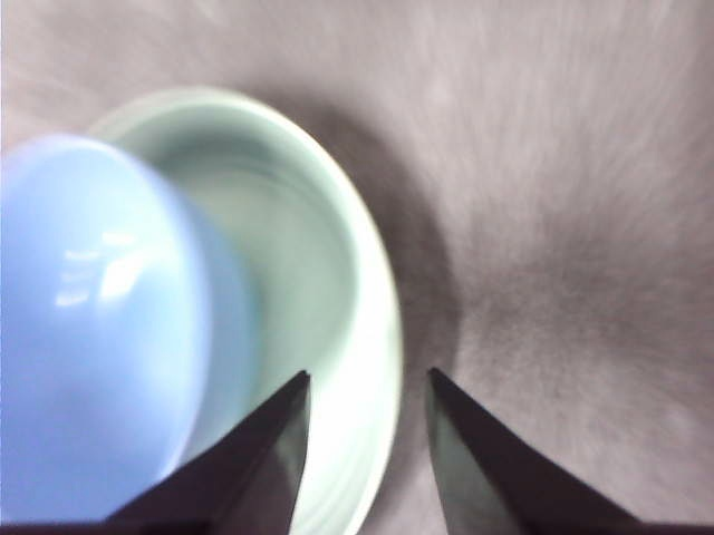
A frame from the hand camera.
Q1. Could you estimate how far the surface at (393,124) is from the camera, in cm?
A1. The surface at (393,124) sits about 18.4 cm away.

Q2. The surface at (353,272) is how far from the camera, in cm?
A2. About 17.2 cm.

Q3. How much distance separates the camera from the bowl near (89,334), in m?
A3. 0.216 m or so.

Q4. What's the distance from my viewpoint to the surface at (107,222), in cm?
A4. It's roughly 20.2 cm from the lens.

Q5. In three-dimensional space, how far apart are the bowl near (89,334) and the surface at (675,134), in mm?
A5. Around 228 mm.

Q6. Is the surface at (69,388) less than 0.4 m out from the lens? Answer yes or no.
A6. Yes.

